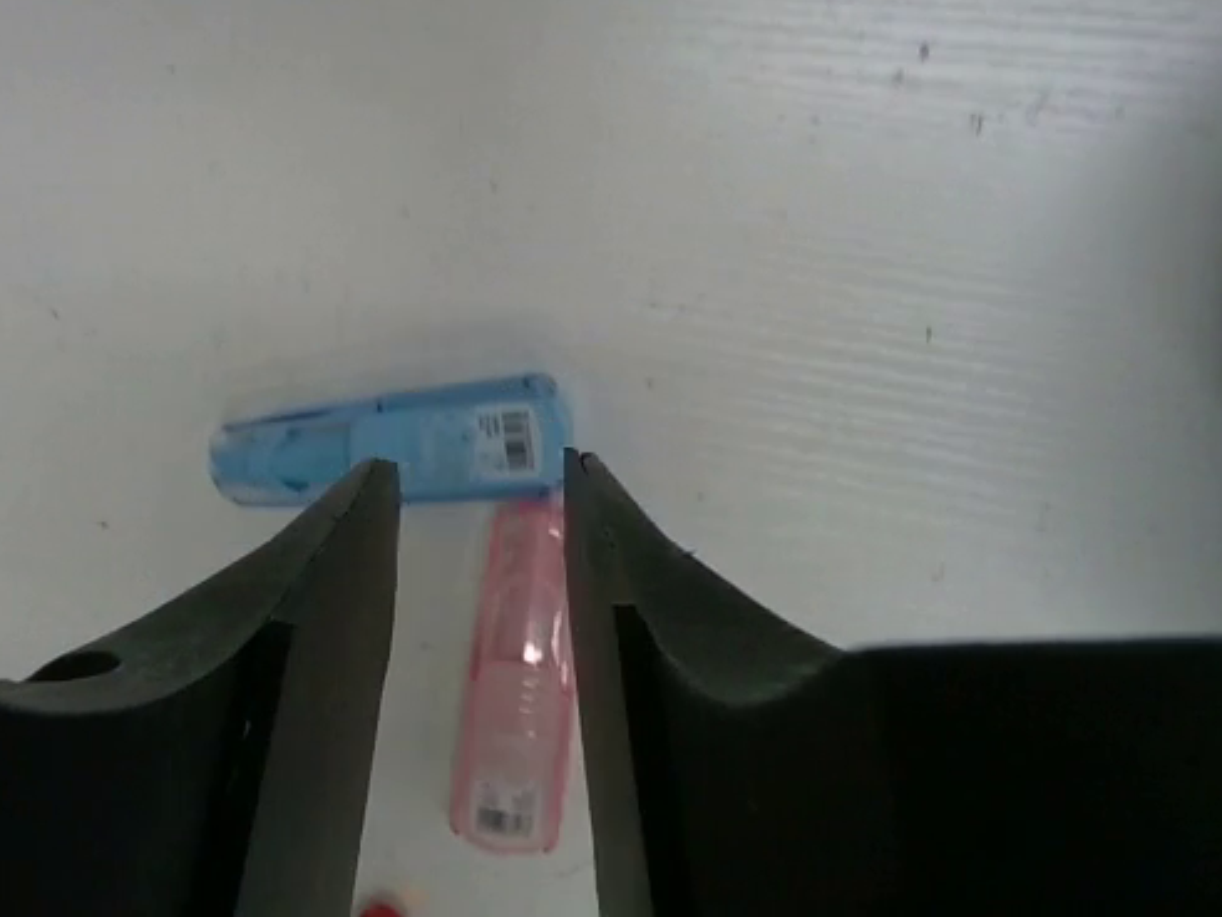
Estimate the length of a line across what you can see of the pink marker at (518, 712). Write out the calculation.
Actual size ≈ 8.4 cm
Endpoints: (501, 850), (545, 498)
Apparent size = √((545 − 501)² + (850 − 498)²) = 355 px
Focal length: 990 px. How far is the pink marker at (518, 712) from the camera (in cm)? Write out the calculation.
Distance = focal length × actual size ÷ apparent size = 990 × 8.4 ÷ 355 = 23.4 cm
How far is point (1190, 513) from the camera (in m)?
0.206
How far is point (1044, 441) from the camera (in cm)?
20.9
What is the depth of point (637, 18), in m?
0.211
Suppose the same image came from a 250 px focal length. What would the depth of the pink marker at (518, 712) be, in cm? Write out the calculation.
Distance = focal length × actual size ÷ apparent size = 250 × 8.4 ÷ 355 = 5.9 cm
